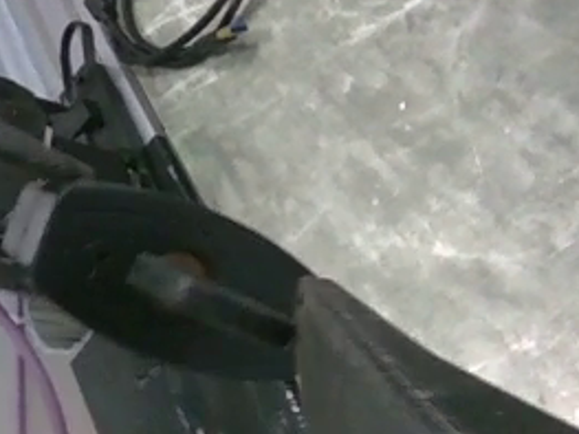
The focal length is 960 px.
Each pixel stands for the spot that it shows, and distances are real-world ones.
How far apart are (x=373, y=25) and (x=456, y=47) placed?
0.049 metres

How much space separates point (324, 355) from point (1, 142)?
82mm

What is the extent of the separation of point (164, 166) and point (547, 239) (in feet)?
0.744

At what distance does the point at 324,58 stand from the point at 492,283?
14.3 centimetres

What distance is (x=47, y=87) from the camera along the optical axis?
629 millimetres

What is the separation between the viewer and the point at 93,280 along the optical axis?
0.540ft

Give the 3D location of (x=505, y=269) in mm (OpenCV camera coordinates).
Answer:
(83, 20, 400)

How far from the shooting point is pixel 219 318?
171 millimetres

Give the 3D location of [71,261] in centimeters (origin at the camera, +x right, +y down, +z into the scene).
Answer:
(-3.8, 0.8, 16.2)

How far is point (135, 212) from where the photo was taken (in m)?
0.166

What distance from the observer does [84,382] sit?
549 mm

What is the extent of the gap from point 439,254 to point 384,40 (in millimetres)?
105

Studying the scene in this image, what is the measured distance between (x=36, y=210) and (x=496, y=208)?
0.896ft

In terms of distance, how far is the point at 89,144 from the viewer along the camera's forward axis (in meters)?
0.563

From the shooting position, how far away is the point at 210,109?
1.723ft

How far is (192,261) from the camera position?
0.172m

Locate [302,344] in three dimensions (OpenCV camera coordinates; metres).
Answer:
(0.001, 0.018, 0.140)

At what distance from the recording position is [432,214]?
42.5 centimetres
